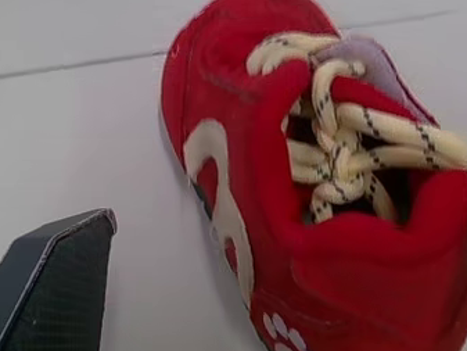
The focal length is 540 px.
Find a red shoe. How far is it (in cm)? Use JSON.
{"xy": [354, 254], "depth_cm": 9.1}
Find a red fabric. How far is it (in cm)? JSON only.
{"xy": [377, 294], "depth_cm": 9.5}
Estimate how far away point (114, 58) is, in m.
0.231
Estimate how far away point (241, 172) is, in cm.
10.9
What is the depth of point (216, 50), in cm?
15.1
